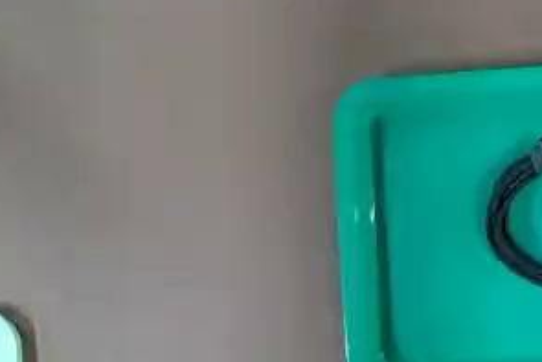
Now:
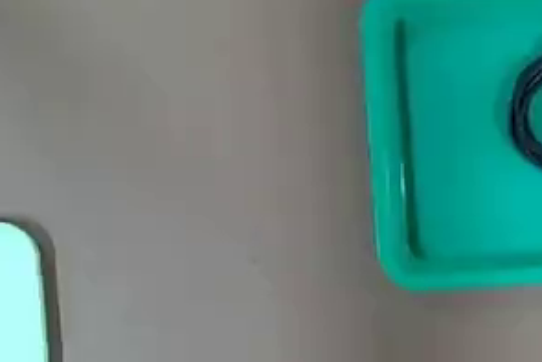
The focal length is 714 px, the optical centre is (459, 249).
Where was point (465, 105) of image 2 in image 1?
[444, 206]
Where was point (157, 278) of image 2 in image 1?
out of view
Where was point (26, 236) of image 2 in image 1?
[9, 324]
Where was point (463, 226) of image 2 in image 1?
[440, 333]
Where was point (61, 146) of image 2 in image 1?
[42, 236]
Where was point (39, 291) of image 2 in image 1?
out of view
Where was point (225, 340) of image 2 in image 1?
out of view
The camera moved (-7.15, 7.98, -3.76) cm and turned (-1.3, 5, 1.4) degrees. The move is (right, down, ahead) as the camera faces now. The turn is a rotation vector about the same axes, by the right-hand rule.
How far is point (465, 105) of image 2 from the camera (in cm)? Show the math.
Same point in image 1: (444, 206)
Lens distortion: small
Corrected for the turn = (444, 206) rotated by (1.3, -5, -1.4) degrees = (380, 191)
Disparity in y = 191 - 105 = 86 px
Pixels from centre = 191 - 249 = -58 px
Depth = (focal length × move down - pixels from centre × move ahead) / disparity = (714 × 7.98 - (-58) × (-3.76)) / 86 = (5697.72 - 218.08) / 86 = 5479.64 / 86 = 63.7 cm
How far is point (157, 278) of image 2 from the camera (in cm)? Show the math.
Same point in image 1: out of view, so can't triangulate
Depth by eye ≈ 65.4 cm
